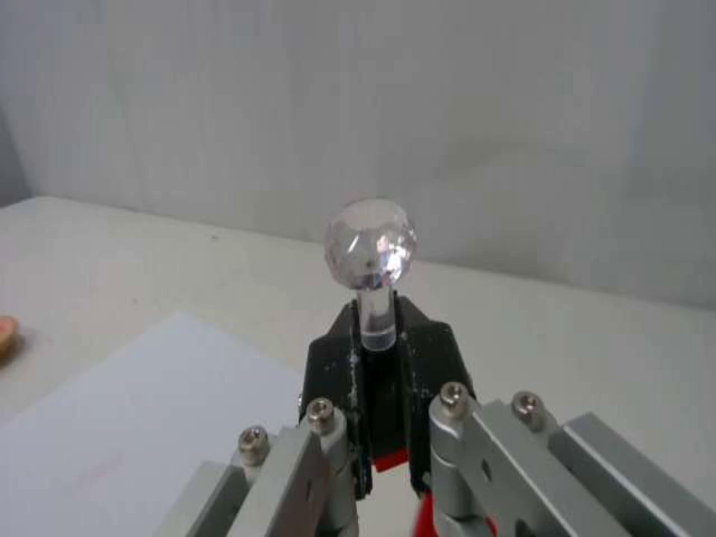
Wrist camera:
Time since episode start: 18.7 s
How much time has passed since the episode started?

18.7 seconds have passed since the episode started.

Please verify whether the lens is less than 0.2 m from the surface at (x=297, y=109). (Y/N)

N

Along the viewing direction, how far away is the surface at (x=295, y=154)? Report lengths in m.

0.445

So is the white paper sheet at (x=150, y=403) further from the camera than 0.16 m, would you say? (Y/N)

Y

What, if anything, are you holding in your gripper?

I'm holding a clear, faceted ball with a clear stem between my black fingers.

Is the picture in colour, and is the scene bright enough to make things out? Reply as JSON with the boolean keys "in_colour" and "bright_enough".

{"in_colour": true, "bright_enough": true}

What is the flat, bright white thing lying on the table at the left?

A sheet of white paper

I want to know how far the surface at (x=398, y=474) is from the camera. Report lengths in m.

0.230

